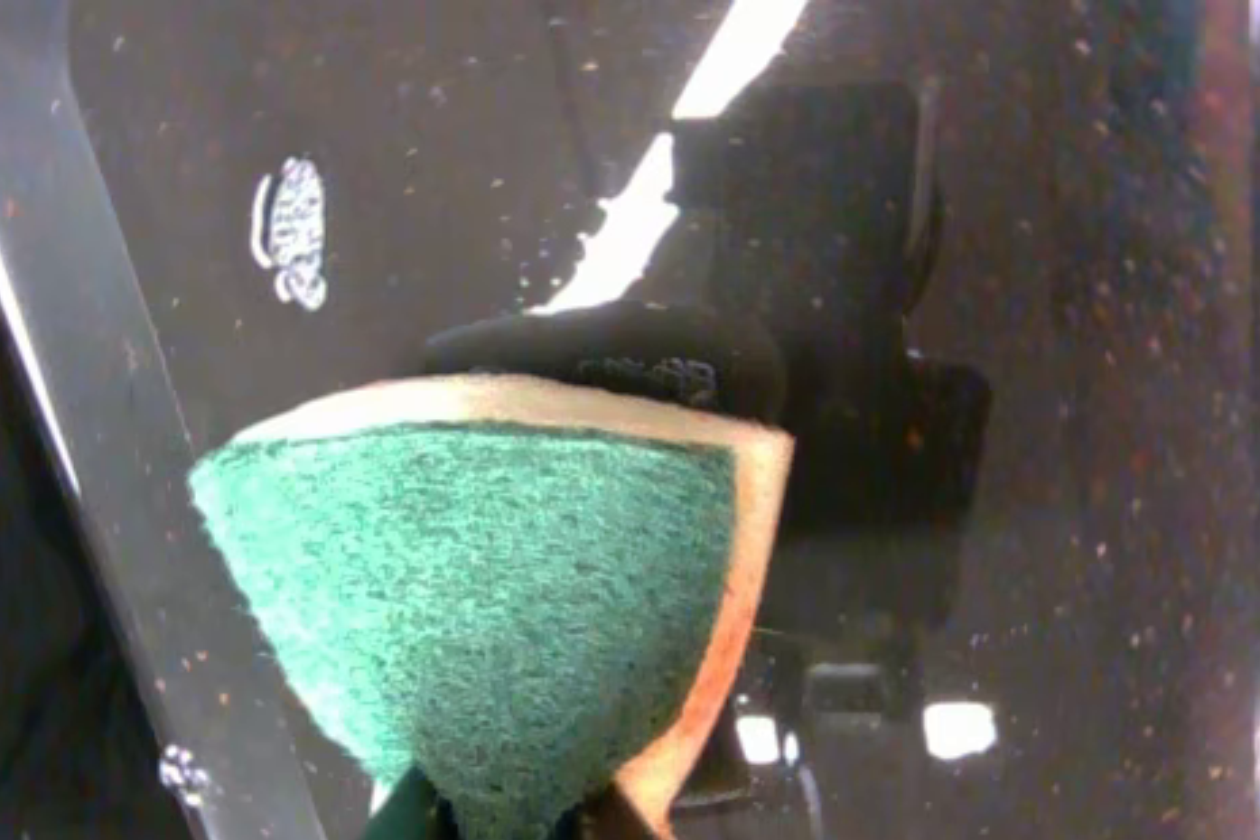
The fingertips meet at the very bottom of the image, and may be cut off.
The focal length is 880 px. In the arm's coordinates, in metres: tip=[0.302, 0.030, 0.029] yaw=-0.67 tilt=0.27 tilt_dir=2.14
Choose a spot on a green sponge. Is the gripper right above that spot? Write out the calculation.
Green sponge: pixel (486, 624)
Spot straight below the gripper: (502, 806)
Error right in the image ≈ 0.001 m
Error up in the image ≈ 0.026 m
Image right, in the arm's axes = (cos(yaw), sin(yaw)) = (cos(-0.67), sin(-0.67)) = (0.784, -0.621)
Image up, in the arm's axes = (-sin(yaw), cos(yaw)) = (0.621, 0.784)
Move = error right × image right + error up × image up = 0.001 × (0.784, -0.621) + 0.026 × (0.621, 0.784) = (0.017, 0.020) m
Goal = tip + move = (0.302, 0.030) + (0.017, 0.020) = (0.319, 0.050) m
Distance to move = √(0.017² + 0.020²) = 0.026 m
Lined up (within 0.02 m)? 0.026 ≥ 0.02, so no
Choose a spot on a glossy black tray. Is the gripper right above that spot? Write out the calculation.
Glossy black tray: pixel (1055, 407)
Spot straight below the gripper: (502, 806)
Error right in the image ≈ 0.057 m
Error up in the image ≈ 0.039 m
Image right, in the arm's axes = (cos(yaw), sin(yaw)) = (cos(-0.67), sin(-0.67)) = (0.784, -0.621)
Image up, in the arm's axes = (-sin(yaw), cos(yaw)) = (0.621, 0.784)
Move = error right × image right + error up × image up = 0.057 × (0.784, -0.621) + 0.039 × (0.621, 0.784) = (0.069, -0.005) m
Goal = tip + move = (0.302, 0.030) + (0.069, -0.005) = (0.371, 0.025) m
Distance to move = √(0.069² + (-0.005)²) = 0.069 m
Lined up (within 0.02 m)? 0.069 ≥ 0.02, so no
